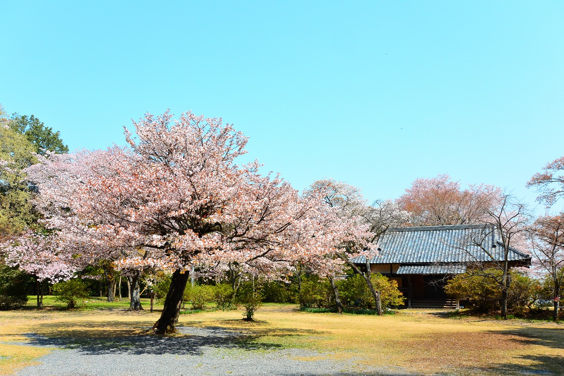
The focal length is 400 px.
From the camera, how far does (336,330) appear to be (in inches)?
544

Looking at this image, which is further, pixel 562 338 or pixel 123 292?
pixel 123 292

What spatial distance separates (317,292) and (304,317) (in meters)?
3.87

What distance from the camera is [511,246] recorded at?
26031 millimetres

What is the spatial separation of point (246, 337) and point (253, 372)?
5187 mm

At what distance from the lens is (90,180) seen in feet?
35.7

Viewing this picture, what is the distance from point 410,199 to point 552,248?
2761 cm

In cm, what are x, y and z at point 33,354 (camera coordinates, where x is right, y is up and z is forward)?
(-547, -367, 875)

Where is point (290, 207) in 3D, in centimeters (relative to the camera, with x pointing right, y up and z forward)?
(25, -57, 1159)

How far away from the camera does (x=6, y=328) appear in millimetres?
13203

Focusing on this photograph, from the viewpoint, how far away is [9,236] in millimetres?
22906

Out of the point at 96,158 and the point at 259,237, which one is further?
the point at 96,158

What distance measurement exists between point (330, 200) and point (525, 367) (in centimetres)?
2425

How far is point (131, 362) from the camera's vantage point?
812cm

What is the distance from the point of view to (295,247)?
33.3ft

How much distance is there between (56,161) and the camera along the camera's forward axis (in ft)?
109

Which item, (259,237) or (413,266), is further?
(413,266)

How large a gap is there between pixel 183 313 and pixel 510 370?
54.3 ft

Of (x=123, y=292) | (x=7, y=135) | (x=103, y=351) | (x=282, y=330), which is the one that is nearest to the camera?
(x=103, y=351)

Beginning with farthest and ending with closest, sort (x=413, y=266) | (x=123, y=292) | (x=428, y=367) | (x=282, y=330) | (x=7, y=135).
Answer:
(x=123, y=292) > (x=7, y=135) > (x=413, y=266) > (x=282, y=330) > (x=428, y=367)

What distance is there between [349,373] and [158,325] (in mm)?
7205

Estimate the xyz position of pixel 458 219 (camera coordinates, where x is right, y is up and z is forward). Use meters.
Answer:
(17.06, -3.07, 38.47)

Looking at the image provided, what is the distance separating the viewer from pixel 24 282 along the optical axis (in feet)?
73.2
